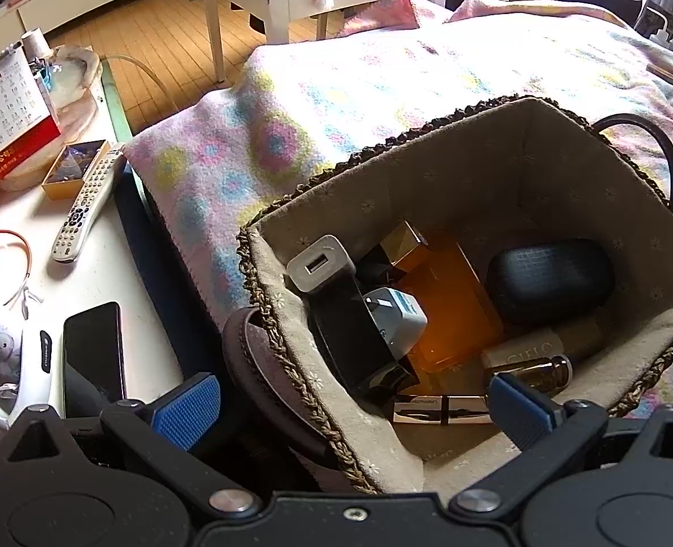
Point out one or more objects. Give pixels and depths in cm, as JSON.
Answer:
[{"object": "white plug adapter", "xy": [396, 319], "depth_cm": 21.9}, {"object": "basket", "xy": [520, 158], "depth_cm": 27.0}, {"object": "remote control", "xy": [82, 206], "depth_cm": 43.8}, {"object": "black block", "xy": [348, 333], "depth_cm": 21.2}, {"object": "black oval case", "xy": [549, 278], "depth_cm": 22.5}, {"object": "gold cap", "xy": [403, 247], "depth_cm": 24.1}]

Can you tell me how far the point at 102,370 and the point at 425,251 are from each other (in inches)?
12.14

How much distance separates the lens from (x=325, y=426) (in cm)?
15.8

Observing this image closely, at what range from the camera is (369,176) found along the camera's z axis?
9.22 inches

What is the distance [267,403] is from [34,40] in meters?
1.015

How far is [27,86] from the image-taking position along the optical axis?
0.442 metres

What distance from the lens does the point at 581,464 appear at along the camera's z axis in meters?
0.070

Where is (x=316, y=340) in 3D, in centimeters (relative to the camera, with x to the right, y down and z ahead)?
(-1.0, 3.3, 20.8)

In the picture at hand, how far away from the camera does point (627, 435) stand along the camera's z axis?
0.234 feet

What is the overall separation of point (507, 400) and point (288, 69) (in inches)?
17.07

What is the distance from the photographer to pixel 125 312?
386 mm

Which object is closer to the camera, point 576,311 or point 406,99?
point 576,311

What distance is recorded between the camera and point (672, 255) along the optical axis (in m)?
0.185

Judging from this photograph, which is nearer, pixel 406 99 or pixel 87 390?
pixel 87 390

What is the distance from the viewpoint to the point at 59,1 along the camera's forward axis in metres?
1.409

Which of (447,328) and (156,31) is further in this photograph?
(156,31)

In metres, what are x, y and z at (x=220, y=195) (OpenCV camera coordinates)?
(-0.104, -0.070, 0.363)

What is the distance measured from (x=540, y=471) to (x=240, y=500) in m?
0.051
